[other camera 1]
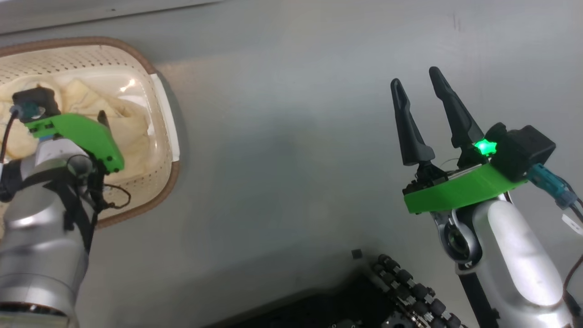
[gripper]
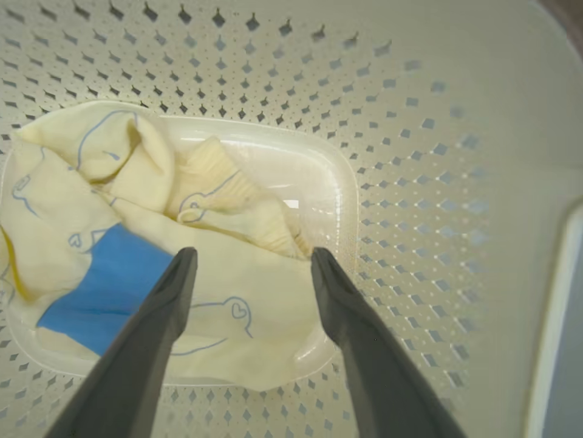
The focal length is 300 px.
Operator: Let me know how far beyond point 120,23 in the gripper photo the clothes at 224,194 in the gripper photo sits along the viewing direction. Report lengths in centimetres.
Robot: 7.7
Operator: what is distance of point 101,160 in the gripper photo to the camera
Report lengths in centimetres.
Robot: 16.5
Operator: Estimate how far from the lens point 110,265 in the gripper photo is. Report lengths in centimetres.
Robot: 16.0
